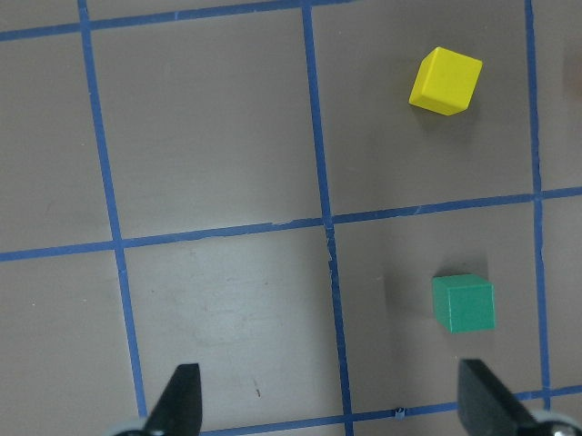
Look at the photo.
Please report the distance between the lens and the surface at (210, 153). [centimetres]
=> 47.0
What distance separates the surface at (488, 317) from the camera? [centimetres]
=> 43.9
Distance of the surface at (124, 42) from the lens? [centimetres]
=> 45.8
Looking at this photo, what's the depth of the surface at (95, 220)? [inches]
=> 18.7
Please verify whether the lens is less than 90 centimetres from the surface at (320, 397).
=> yes
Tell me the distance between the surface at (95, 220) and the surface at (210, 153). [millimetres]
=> 151
